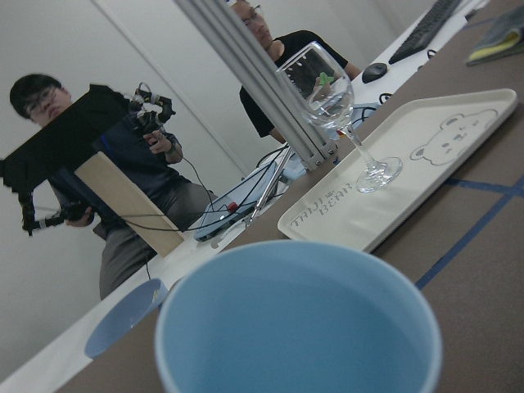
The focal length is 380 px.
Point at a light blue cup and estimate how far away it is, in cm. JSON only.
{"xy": [150, 294], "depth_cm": 83.3}
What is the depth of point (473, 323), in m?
0.276
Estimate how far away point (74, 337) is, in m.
1.165
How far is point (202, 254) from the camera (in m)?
1.038
